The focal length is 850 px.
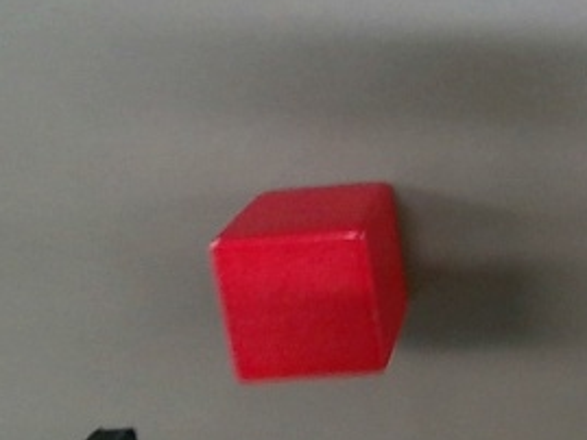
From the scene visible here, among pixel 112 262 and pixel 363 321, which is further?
pixel 112 262

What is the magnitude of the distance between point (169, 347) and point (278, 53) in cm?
12.4

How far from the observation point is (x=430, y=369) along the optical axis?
31.9 cm

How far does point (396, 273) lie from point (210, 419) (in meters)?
0.104

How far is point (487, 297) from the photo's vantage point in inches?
11.98

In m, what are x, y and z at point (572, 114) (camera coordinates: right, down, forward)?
(0.094, -0.035, 0.274)

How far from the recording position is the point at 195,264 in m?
0.330

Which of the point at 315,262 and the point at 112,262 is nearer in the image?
the point at 315,262

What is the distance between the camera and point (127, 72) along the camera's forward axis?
311mm

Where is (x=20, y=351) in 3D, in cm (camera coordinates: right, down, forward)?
(-10.5, 5.0, 36.2)

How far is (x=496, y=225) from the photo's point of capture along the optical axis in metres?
0.294

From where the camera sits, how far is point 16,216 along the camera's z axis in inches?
13.46

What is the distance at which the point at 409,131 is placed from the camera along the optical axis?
0.291 metres

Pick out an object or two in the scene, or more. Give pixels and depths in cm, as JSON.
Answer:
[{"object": "red block", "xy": [308, 282], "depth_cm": 26.5}]

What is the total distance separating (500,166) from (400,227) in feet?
0.140

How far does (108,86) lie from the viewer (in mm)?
315

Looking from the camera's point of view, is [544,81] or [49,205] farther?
[49,205]

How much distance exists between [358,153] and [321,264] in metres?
0.054
